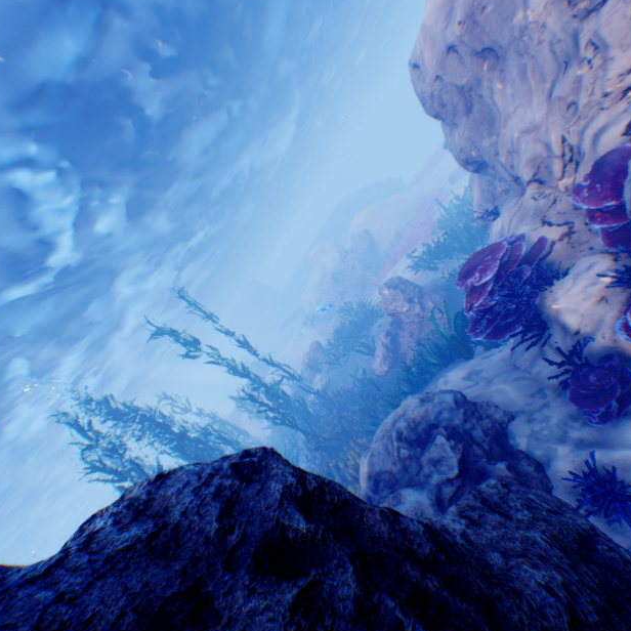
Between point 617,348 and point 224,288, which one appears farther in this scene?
point 224,288

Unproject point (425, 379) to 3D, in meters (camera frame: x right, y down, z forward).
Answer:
(3.07, 1.79, 9.09)

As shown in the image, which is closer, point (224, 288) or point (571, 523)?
point (571, 523)

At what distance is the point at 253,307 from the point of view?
47729 mm

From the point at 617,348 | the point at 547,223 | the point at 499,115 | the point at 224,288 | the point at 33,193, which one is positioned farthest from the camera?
the point at 224,288

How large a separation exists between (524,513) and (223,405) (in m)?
54.3

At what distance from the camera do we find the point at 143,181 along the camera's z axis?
47.7 feet

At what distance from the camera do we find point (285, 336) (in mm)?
44468

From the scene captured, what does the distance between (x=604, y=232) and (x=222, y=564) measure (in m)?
5.44

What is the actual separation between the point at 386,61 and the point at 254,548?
2296 inches

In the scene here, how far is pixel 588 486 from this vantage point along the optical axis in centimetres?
328

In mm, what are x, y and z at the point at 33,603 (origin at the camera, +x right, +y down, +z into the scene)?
(-984, 1007, 1139)

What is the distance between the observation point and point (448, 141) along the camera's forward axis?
28.8 ft

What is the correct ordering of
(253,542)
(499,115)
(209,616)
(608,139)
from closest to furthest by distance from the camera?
(209,616) < (253,542) < (608,139) < (499,115)

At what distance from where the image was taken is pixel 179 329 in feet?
117

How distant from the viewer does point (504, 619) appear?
1371 mm

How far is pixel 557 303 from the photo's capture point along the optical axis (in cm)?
455

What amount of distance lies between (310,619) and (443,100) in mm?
9185

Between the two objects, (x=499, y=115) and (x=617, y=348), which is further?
(x=499, y=115)

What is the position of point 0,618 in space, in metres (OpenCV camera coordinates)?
(-1.05, 1.01, 1.09)

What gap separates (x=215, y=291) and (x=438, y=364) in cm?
3502

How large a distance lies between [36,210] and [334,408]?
1223 centimetres

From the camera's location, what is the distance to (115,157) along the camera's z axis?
12.2 m
